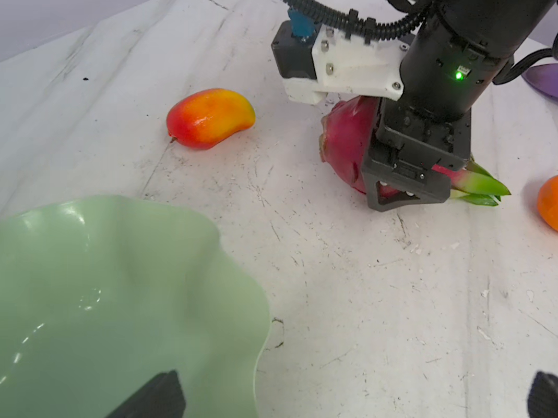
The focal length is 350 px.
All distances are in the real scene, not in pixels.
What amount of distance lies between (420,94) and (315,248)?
15.4cm

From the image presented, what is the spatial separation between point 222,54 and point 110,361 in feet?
1.134

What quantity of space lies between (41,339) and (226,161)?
0.189 meters

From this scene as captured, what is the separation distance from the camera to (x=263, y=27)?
0.503 metres

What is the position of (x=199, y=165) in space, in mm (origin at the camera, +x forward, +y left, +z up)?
(375, 73, 41)

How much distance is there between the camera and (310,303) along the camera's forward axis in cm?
28.7

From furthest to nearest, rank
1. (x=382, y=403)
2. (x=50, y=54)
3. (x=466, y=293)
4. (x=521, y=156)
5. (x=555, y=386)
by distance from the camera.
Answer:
1. (x=50, y=54)
2. (x=521, y=156)
3. (x=466, y=293)
4. (x=382, y=403)
5. (x=555, y=386)

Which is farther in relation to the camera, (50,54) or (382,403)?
(50,54)

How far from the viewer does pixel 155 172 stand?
14.69 inches

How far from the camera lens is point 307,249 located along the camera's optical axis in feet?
1.026

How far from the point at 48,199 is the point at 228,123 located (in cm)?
16.5

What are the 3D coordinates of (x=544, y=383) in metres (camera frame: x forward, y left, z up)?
(0.078, -0.067, -0.042)

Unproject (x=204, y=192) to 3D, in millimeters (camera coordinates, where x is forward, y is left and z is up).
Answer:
(356, 65, 15)

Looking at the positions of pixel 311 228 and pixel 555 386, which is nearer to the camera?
pixel 555 386

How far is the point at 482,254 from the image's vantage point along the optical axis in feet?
0.952

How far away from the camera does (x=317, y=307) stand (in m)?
0.284

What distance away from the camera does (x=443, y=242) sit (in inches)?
11.87

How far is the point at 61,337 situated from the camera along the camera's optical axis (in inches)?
11.40

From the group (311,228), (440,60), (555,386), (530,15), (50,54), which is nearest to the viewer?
(555,386)

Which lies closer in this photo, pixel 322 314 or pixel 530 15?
pixel 530 15

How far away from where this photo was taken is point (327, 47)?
0.766ft

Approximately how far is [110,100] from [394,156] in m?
0.334

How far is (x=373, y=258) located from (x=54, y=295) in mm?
232
